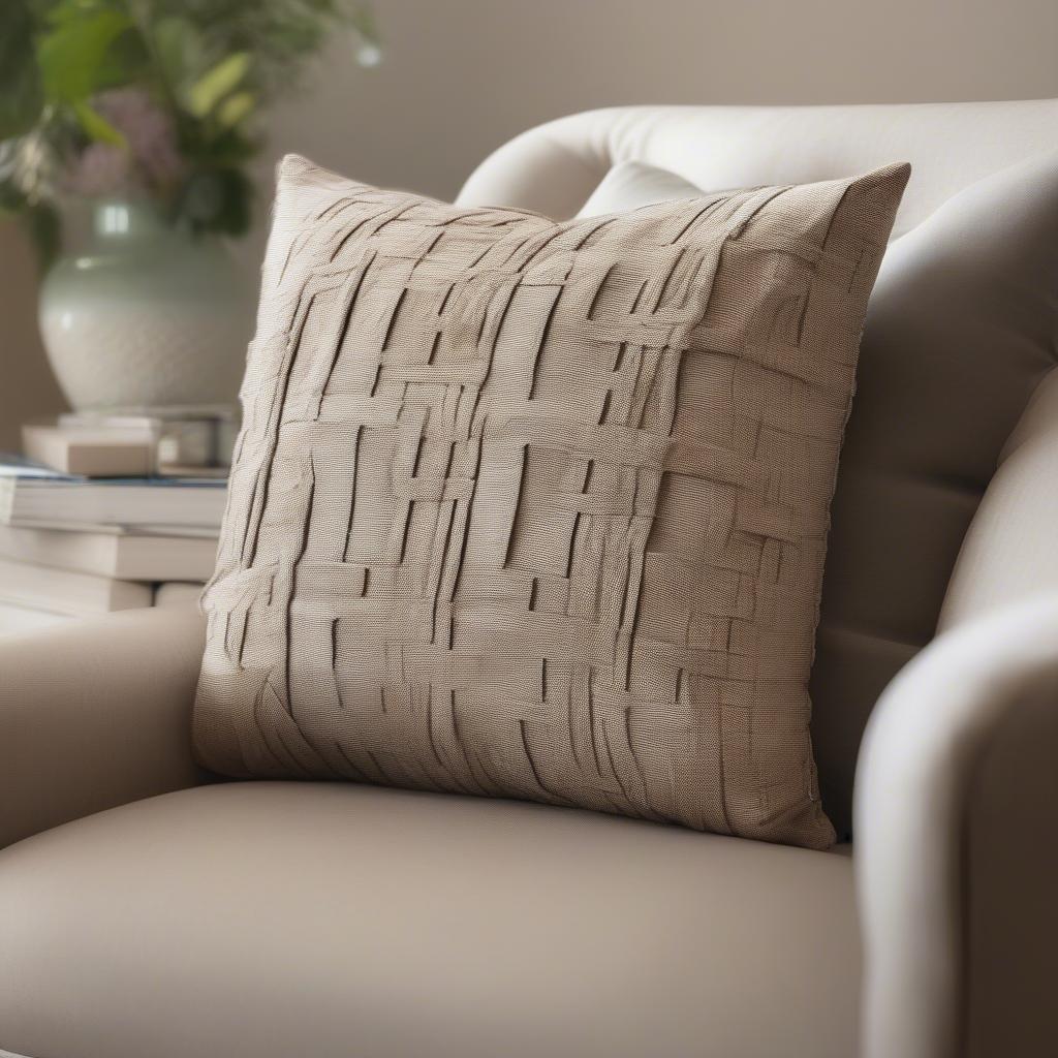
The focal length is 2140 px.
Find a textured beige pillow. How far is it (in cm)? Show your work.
Position in the image: (538, 496)
Endpoints: (221, 772), (904, 184)
Span in the image = sqrt((904 - 221)**2 + (772 - 184)**2) = 901 px
True span ~ 65.8 cm
Depth = focal length * true span / span in the image = 2140 * 65.8 / 901 = 156.3 cm
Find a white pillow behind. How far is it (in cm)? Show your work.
Position in the image: (635, 189)
Endpoints: (581, 208), (699, 187)
Span in the image = sqrt((699 - 581)**2 + (208 - 187)**2) = 120 px
True span ~ 10.0 cm
Depth = focal length * true span / span in the image = 2140 * 10.0 / 120 = 178.3 cm
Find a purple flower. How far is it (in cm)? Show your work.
Position in the image: (137, 152)
Endpoints: (97, 196), (157, 103)
Span in the image = sqrt((157 - 97)**2 + (196 - 103)**2) = 111 px
True span ~ 11.9 cm
Depth = focal length * true span / span in the image = 2140 * 11.9 / 111 = 229.4 cm
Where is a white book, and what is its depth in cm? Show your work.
Position in the image: (92, 449)
Endpoints: (23, 443), (156, 455)
Span in the image = sqrt((156 - 23)**2 + (455 - 443)**2) = 134 px
True span ~ 13.0 cm
Depth = focal length * true span / span in the image = 2140 * 13.0 / 134 = 207.6 cm
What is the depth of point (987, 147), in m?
1.741
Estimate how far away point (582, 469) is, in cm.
154.7
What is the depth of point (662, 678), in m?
1.519
